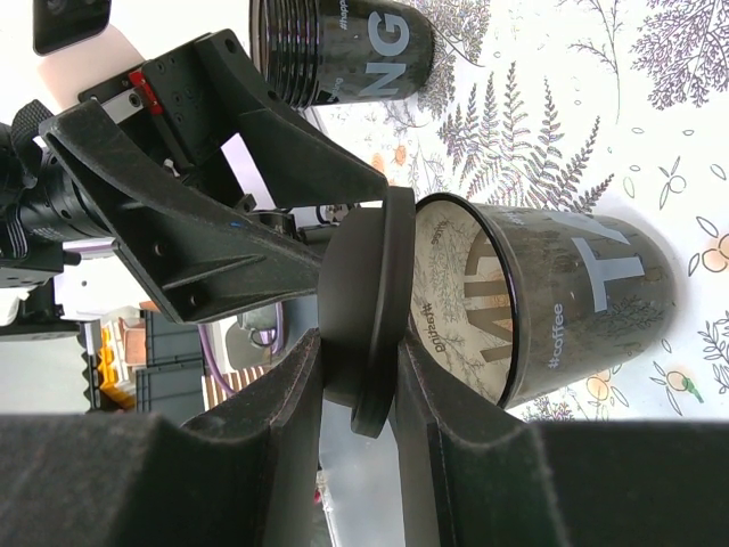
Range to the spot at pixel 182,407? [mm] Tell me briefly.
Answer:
The depth of the spot at pixel 182,407 is 2279 mm.
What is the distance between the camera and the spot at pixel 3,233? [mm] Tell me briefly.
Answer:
In camera coordinates, the spot at pixel 3,233 has a depth of 247 mm.
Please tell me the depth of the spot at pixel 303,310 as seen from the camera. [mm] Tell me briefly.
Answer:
Relative to the camera, the spot at pixel 303,310 sits at a depth of 789 mm.
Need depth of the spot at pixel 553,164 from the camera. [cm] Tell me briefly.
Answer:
From where the picture was taken, the spot at pixel 553,164 is about 23.4 cm away.
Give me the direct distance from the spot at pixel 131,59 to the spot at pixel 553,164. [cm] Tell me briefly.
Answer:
The spot at pixel 131,59 and the spot at pixel 553,164 are 21.3 cm apart.
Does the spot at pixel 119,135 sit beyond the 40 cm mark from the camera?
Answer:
No
